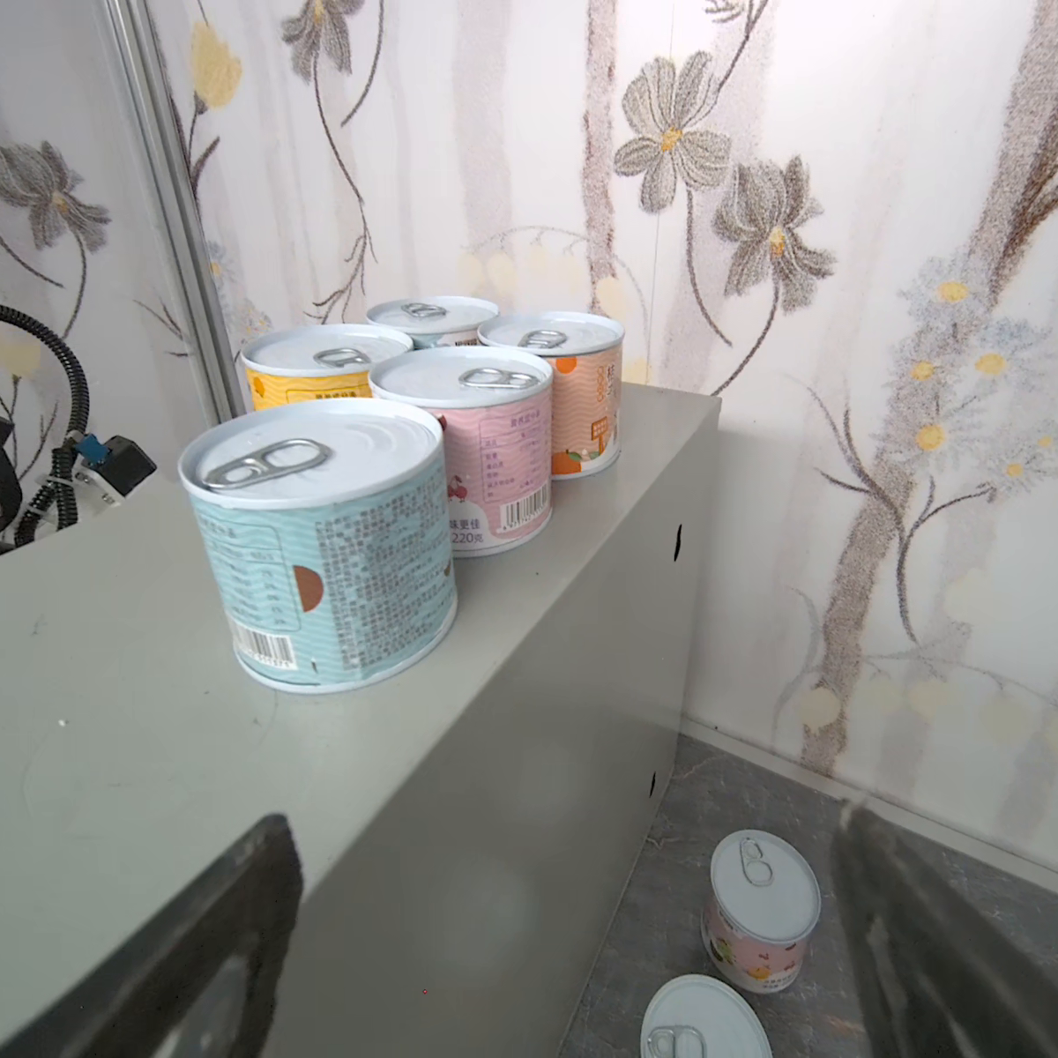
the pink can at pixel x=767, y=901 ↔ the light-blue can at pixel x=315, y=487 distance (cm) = 42.1
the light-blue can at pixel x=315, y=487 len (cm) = 9.6
